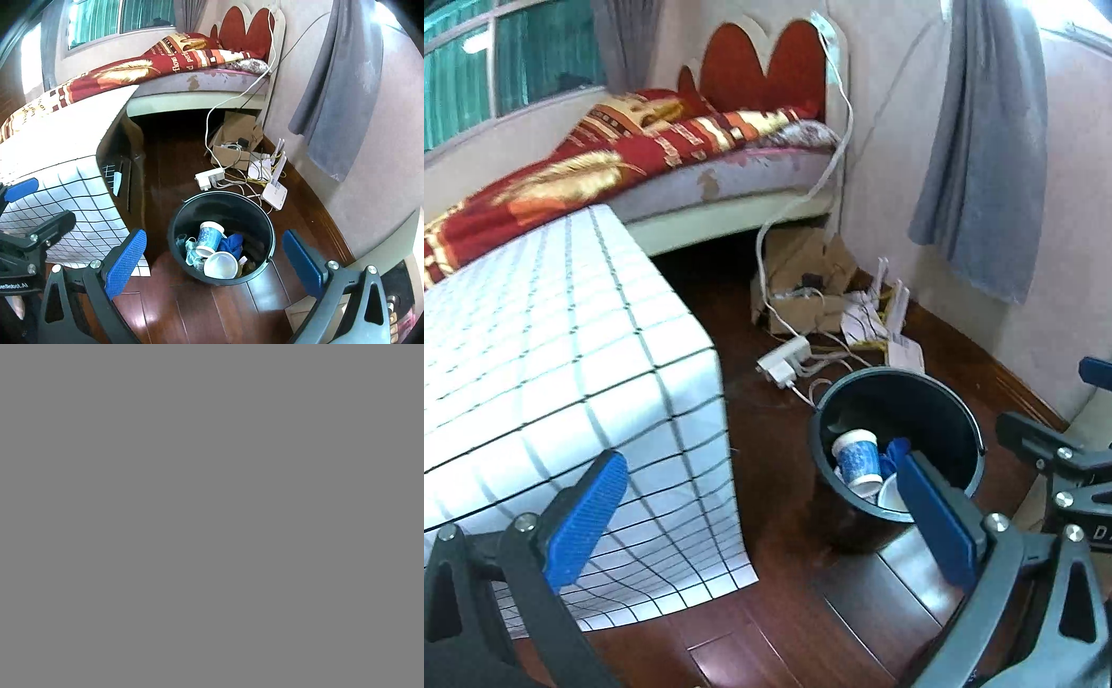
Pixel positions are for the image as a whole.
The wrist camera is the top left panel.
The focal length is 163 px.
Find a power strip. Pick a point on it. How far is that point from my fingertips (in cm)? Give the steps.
Where the fingertips would meet: at (215, 226), depth ≈ 12.9 cm
Power strip: at (211, 176), depth ≈ 73.3 cm
Ahead = object depth - fingertip depth = 73.3 - 12.9 = 60.4 cm
Right of the fingertips ≈ -1.4 cm
Down from the fingertips ≈ -6.4 cm
Distance = √(ahead² + right² + down²) = √(60.4² + (-1.4)² + (-6.4)²) = 60.8 cm
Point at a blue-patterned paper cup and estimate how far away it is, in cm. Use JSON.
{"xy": [209, 239], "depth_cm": 41.1}
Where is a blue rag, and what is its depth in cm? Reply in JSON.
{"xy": [233, 242], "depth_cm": 42.1}
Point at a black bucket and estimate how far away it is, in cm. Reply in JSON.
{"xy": [185, 212], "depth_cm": 39.6}
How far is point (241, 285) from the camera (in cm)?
46.3
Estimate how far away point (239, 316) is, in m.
0.38
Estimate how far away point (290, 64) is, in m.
0.61
